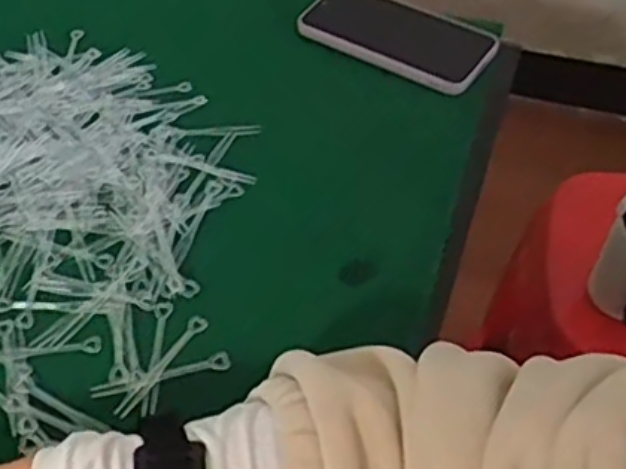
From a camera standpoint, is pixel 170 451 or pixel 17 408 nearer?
pixel 170 451

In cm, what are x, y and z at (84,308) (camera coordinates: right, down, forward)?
(-15.0, 4.9, 54.7)

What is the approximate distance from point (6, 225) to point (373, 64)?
318 millimetres

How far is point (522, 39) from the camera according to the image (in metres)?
1.671

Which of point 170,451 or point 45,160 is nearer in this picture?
point 170,451

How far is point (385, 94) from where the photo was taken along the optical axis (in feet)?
2.225

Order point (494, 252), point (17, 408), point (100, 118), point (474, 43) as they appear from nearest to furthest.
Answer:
point (17, 408), point (100, 118), point (474, 43), point (494, 252)

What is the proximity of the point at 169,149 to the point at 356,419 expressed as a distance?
303 millimetres

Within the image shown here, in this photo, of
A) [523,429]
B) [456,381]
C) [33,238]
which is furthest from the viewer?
[33,238]

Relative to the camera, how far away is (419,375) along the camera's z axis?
1.392ft

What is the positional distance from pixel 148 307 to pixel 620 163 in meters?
1.483

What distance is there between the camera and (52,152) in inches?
24.44

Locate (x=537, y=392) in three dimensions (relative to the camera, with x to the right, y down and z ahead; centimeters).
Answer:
(9.5, 6.8, 37.8)

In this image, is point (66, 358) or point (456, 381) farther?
point (66, 358)

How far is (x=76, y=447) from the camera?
16.18 inches

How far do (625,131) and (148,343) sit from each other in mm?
1438

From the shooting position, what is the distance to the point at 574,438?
328 millimetres

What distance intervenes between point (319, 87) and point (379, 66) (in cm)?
5.4

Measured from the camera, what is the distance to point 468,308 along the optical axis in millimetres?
1560

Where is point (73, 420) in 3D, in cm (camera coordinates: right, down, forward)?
(-14.2, 11.1, 49.5)

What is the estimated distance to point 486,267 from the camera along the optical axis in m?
1.527

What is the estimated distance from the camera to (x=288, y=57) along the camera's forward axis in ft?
2.291

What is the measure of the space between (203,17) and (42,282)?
0.906ft
